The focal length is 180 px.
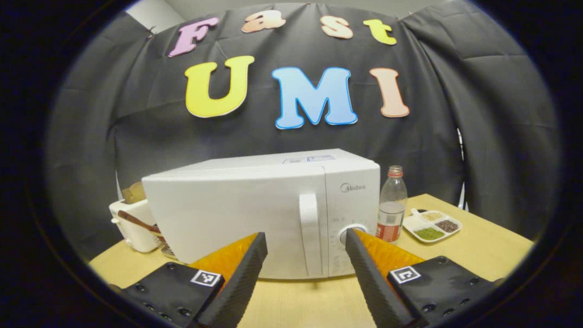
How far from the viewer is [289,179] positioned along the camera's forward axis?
0.237 m

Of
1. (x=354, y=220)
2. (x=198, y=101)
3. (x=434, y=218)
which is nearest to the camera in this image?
(x=354, y=220)

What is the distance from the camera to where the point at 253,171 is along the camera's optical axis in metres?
0.259

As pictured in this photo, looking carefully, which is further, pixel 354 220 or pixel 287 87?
pixel 287 87

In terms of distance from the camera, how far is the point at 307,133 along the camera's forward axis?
698 millimetres

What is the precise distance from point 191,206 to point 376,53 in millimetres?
1073

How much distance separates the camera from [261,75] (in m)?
0.665

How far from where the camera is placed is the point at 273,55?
0.661 metres

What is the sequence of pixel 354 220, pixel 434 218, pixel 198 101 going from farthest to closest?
pixel 198 101 → pixel 434 218 → pixel 354 220

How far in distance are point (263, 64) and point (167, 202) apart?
2.404 feet

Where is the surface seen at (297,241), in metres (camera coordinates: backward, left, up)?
(-0.254, -0.008, -0.143)

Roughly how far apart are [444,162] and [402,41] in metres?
0.912

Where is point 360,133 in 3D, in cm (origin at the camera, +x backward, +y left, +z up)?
(-70.8, -30.5, 15.1)

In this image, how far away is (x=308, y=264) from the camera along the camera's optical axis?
25.3 cm

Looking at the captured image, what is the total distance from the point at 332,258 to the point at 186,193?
0.277 m

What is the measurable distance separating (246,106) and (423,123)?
0.886 metres

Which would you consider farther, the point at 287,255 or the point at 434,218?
the point at 434,218

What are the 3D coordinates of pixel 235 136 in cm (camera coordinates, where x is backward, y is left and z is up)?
(-67.3, 23.2, 12.6)

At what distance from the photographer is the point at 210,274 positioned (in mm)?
70

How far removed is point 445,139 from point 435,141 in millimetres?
86

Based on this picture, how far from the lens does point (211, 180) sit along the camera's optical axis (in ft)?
0.786

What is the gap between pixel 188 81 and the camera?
0.621 metres
